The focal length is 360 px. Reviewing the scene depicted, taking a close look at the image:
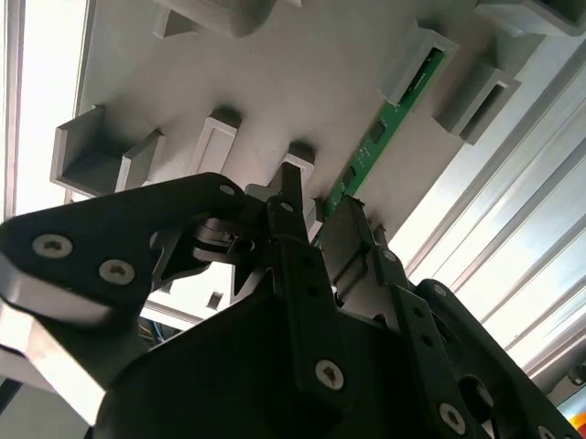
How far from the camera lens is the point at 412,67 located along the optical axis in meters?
0.166

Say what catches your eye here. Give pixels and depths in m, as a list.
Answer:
- tray (184,73): 0.194 m

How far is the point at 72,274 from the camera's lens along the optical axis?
0.066 m

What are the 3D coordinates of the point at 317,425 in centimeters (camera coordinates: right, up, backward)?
(0.4, -3.6, -6.1)

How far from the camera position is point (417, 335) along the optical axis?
0.085 metres

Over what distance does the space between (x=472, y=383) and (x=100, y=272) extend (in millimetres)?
93

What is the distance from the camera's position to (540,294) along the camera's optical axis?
270 mm

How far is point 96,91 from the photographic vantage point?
202 mm

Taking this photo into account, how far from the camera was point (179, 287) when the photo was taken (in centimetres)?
28.4

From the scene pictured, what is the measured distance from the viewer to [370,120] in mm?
202

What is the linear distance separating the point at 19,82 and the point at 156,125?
0.083 meters

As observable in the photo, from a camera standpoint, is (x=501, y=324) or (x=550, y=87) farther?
(x=501, y=324)

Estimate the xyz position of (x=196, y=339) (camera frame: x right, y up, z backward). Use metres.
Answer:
(-0.018, -0.023, -0.068)

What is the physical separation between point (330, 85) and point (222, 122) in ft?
0.202

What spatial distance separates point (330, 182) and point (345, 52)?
7.4 centimetres

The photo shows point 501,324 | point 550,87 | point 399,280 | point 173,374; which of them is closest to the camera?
point 173,374

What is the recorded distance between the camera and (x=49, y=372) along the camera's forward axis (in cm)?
6.8

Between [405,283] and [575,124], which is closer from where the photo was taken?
[405,283]
